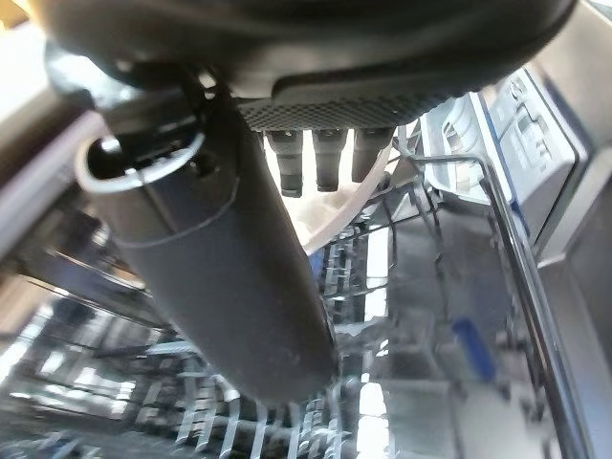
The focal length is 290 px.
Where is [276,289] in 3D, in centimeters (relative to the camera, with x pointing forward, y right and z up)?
(7.0, -0.7, -1.2)

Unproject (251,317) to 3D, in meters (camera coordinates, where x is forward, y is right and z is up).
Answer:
(0.070, -0.013, -0.019)

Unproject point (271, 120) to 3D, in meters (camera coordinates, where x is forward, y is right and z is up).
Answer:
(0.074, -0.009, 0.030)

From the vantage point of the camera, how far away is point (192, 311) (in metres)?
0.065

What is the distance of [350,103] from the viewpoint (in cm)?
6.3

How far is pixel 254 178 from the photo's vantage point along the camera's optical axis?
0.197ft

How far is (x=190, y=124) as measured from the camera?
4.9cm

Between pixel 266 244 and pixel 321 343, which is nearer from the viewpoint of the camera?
pixel 266 244

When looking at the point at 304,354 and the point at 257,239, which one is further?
the point at 304,354

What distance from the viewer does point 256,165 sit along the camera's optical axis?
0.061 m

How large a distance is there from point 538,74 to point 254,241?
392 mm

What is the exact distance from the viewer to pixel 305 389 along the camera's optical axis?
3.71 inches

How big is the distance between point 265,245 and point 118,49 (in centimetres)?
4.1

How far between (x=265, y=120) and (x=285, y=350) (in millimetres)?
63

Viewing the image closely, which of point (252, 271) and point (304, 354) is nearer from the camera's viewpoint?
point (252, 271)

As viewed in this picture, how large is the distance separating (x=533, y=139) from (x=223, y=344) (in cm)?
34.6

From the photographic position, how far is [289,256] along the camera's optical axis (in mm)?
72

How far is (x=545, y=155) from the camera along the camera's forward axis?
10.51 inches

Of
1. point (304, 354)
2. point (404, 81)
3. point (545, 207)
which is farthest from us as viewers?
point (545, 207)

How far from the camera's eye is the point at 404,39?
45mm

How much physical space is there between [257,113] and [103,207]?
0.038 meters

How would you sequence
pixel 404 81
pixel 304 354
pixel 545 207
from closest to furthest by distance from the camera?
pixel 404 81
pixel 304 354
pixel 545 207

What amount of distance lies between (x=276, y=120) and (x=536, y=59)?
38.8 centimetres
